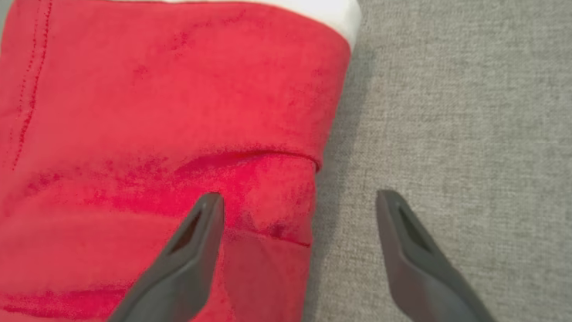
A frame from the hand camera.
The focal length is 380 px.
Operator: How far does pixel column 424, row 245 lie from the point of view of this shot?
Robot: Approximately 8.6 cm
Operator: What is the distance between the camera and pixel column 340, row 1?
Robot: Approximately 13.0 cm
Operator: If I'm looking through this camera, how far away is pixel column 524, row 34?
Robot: Approximately 13.5 cm
